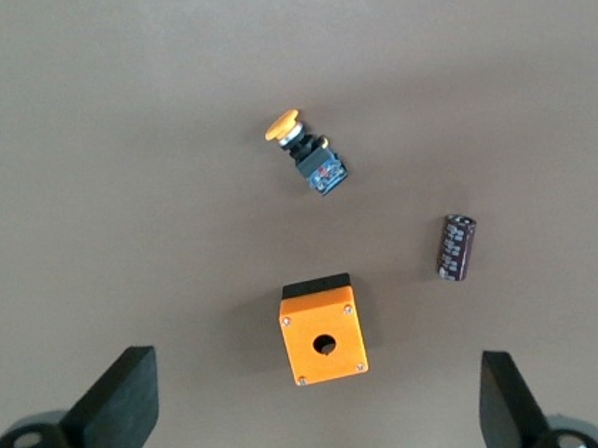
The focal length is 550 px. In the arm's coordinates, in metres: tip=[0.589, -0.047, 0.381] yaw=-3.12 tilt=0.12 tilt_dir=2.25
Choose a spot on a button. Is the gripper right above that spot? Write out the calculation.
Button: at (308, 150)
Where the gripper would land: (315, 146)
Offset right in the picture ≈ -0.006 m
Offset up in the picture ≈ -0.003 m
Picture right, in the arm's axes = (cos(yaw), sin(yaw)) = (cos(-3.12), sin(-3.12)) = (-1.000, -0.022)
Picture up, in the arm's axes = (-sin(yaw), cos(yaw)) = (0.022, -1.000)
Move = offset right * picture right + offset up * picture up = -0.006 * (-1.000, -0.022) + (-0.003) * (0.022, -1.000) = (0.006, 0.003) m
New position = tip + move = (0.589, -0.047) + (0.006, 0.003) = (0.595, -0.044) m
Length of the move = sqrt(0.006^2 + 0.003^2) = 0.007 m
Lined up (within 0.02 m)? 0.007 < 0.02, so yes
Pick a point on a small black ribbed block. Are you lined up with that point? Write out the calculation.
Small black ribbed block: at (457, 247)
Where the gripper would land: (315, 146)
Offset right in the picture ≈ 0.138 m
Offset up in the picture ≈ -0.107 m
Picture right, in the arm's axes = (cos(yaw), sin(yaw)) = (cos(-3.12), sin(-3.12)) = (-1.000, -0.022)
Picture up, in the arm's axes = (-sin(yaw), cos(yaw)) = (0.022, -1.000)
Move = offset right * picture right + offset up * picture up = 0.138 * (-1.000, -0.022) + (-0.107) * (0.022, -1.000) = (-0.140, 0.104) m
New position = tip + move = (0.589, -0.047) + (-0.140, 0.104) = (0.449, 0.057) m
Length of the move = sqrt((-0.140)^2 + 0.104^2) = 0.174 m
Lined up (within 0.02 m)? 0.174 >= 0.02, so no
